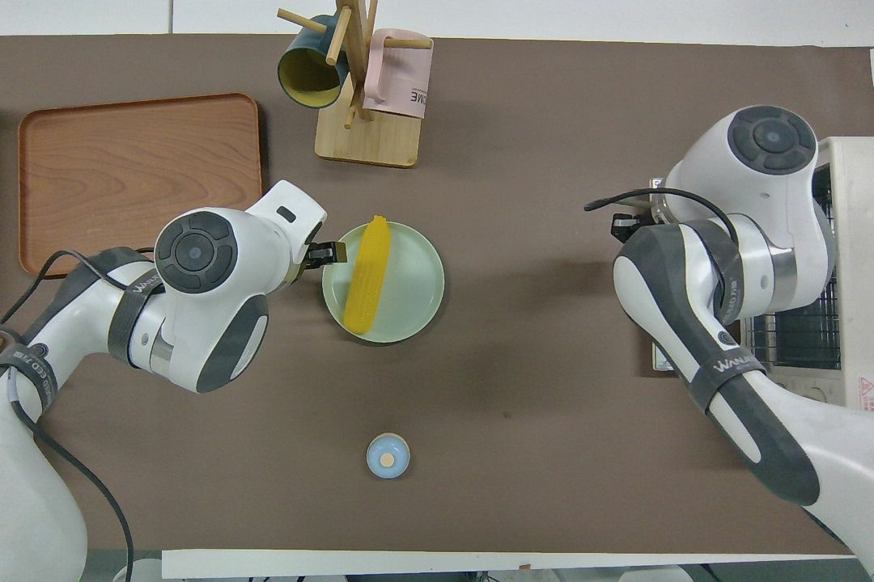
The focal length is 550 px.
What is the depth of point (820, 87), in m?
0.882
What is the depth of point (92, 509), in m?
0.815
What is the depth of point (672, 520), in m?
0.819
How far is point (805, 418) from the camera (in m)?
0.379
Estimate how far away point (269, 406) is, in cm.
83.9
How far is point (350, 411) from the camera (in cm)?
83.8
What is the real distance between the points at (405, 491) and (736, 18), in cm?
91.3
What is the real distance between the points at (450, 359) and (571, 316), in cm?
19.8
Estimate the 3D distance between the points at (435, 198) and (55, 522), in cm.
64.8
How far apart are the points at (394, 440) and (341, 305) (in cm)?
21.3
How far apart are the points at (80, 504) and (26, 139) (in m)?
0.570
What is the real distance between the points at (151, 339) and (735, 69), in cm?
93.7
